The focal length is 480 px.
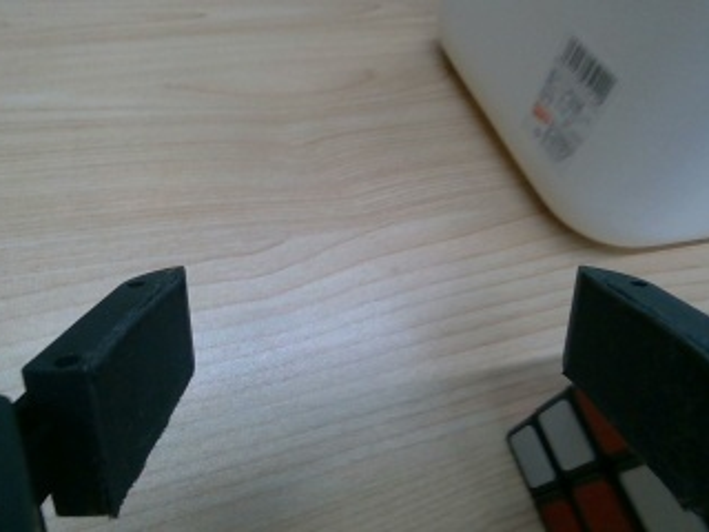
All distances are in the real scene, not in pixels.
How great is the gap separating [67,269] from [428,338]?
121mm

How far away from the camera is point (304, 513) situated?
125mm

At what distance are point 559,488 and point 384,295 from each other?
0.249 ft

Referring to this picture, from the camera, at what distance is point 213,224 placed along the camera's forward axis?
172 mm

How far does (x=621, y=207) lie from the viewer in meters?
0.167

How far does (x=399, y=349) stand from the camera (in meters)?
0.157

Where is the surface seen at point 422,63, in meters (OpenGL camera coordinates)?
(0.035, 0.105, -0.251)

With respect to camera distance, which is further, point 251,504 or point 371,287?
point 371,287

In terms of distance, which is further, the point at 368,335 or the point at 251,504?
the point at 368,335

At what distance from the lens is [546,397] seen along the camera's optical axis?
155 millimetres

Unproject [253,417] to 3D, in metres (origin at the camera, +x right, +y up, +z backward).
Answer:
(-0.029, -0.044, -0.137)

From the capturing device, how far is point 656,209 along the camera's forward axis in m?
0.163

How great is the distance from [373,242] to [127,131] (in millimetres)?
111

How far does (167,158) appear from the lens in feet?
0.613

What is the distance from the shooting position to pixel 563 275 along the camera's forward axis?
0.185 meters

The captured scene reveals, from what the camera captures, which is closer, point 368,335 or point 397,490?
point 397,490

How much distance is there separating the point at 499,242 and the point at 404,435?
87mm
